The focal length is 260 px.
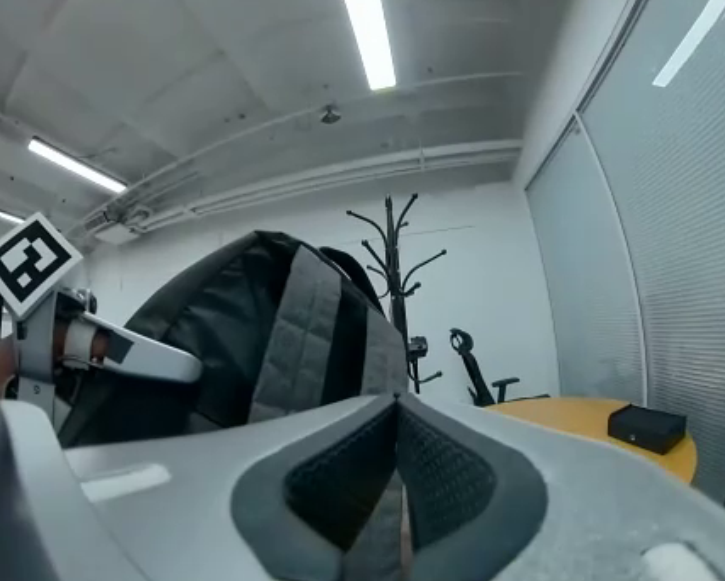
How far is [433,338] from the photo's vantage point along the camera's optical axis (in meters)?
2.298

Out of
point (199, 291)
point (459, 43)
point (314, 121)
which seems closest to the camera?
point (199, 291)

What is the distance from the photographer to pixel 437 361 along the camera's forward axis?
225.6 centimetres

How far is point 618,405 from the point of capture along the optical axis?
2.158 feet

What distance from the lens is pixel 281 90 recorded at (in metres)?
2.089

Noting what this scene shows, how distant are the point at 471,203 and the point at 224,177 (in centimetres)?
293.8

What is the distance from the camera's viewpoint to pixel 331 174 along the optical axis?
7.659ft

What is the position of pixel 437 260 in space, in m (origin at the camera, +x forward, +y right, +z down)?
(2.407, 0.724, -0.288)

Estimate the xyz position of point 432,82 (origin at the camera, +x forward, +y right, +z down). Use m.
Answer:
(1.533, 0.484, -1.561)

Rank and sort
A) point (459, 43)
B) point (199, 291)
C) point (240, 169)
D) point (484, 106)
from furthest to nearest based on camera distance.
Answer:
point (240, 169) > point (484, 106) > point (459, 43) > point (199, 291)

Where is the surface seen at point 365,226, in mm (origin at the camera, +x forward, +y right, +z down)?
(2656, 29, -671)

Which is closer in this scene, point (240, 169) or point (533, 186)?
point (533, 186)

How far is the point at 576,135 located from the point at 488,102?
4.056 ft

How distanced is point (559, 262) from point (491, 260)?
667 mm

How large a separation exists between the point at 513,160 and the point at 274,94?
8.077 ft

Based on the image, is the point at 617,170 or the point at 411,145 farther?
the point at 411,145

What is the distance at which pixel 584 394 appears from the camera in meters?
1.427

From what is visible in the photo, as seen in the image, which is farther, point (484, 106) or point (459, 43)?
point (484, 106)

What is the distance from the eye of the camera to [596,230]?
3.752 feet

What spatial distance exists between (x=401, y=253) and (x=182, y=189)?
3.045m

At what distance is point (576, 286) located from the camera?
1467 mm

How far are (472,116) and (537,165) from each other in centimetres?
99.3

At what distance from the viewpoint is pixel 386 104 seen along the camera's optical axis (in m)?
2.188
